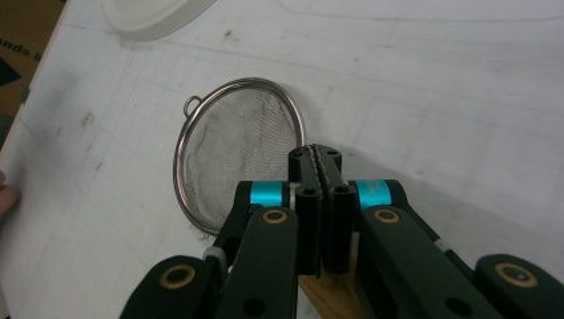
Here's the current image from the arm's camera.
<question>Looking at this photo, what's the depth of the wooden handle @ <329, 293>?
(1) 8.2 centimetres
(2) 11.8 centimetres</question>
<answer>(1) 8.2 centimetres</answer>
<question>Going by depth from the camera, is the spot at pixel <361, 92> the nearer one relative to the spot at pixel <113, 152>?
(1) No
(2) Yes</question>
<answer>(2) Yes</answer>
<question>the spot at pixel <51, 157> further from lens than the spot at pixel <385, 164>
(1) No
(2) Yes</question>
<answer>(2) Yes</answer>
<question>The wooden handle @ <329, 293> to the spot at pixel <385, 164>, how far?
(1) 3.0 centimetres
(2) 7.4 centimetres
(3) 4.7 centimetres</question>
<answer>(3) 4.7 centimetres</answer>
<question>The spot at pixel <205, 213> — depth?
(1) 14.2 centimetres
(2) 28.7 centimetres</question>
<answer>(1) 14.2 centimetres</answer>
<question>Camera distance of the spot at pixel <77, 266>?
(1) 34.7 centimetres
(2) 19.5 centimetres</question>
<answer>(2) 19.5 centimetres</answer>
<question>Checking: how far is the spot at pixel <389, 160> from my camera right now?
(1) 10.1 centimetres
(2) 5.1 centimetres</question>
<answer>(1) 10.1 centimetres</answer>
